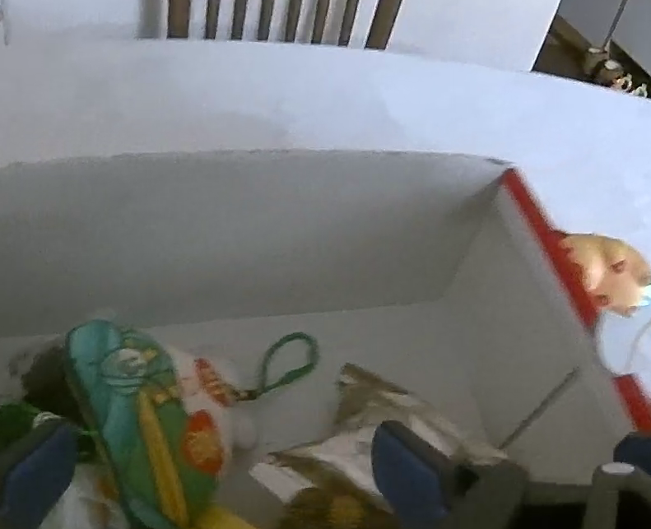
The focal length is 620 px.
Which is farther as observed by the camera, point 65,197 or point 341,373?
point 341,373

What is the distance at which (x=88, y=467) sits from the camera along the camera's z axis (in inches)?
7.83

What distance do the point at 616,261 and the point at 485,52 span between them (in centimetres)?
120.1

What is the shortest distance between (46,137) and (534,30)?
1374 millimetres

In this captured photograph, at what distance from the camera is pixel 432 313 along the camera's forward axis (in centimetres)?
35.8

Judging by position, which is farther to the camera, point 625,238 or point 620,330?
point 625,238

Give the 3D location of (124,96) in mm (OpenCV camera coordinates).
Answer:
(-148, -128, 434)

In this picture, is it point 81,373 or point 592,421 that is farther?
point 592,421

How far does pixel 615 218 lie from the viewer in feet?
1.603

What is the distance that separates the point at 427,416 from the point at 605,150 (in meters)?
0.418

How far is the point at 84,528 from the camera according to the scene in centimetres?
18.3

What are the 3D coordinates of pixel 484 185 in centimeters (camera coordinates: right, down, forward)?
(7.9, -3.9, 29.6)

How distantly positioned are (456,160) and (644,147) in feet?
1.431

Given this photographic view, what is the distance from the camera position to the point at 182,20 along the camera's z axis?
0.993 metres

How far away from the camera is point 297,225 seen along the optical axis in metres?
0.284

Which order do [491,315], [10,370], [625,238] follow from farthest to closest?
[625,238] → [491,315] → [10,370]

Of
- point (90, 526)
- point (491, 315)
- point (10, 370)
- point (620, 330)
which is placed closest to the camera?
point (90, 526)

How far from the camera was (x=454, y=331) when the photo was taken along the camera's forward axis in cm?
34.9

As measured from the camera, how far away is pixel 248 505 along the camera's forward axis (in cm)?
25.1

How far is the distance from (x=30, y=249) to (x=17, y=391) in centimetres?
7.3

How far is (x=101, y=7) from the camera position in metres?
1.055

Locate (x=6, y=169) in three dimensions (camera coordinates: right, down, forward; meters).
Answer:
(-0.122, -0.038, 0.212)

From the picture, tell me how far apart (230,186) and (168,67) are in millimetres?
267
